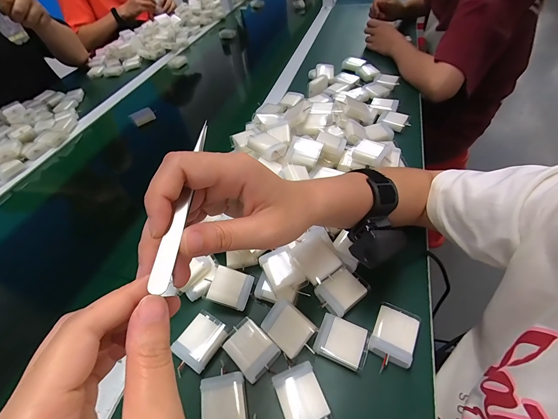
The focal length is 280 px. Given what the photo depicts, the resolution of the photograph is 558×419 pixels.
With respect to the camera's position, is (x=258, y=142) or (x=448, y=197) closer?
(x=448, y=197)

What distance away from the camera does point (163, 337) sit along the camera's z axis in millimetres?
128

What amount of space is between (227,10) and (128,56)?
20.45 inches

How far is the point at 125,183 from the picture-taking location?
3.559ft

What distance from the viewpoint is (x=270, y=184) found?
0.182 meters

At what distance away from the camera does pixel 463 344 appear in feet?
1.195

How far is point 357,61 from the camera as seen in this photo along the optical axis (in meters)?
0.694

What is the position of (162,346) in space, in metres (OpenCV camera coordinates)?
(-0.052, 0.062, 0.125)

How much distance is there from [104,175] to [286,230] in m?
1.063

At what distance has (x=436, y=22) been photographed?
2.608 ft

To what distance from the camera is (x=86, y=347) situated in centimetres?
11.1

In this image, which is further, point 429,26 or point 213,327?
point 429,26

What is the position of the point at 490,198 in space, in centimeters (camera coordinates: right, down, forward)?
(19.4, -1.0, 25.6)

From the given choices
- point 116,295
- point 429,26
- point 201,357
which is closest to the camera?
point 116,295

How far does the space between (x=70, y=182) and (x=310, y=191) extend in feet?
3.434

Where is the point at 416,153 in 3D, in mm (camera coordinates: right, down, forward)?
(247, -101, 503)

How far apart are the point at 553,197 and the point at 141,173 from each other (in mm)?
1182

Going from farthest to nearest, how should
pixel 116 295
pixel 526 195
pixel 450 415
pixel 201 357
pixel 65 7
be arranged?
pixel 65 7 > pixel 450 415 > pixel 201 357 > pixel 526 195 > pixel 116 295

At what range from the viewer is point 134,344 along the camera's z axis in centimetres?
12.2

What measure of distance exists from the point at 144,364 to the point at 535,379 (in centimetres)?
26.1

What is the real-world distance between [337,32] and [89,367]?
1.339m

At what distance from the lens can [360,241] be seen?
0.280 m

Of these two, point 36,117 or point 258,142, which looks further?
point 36,117
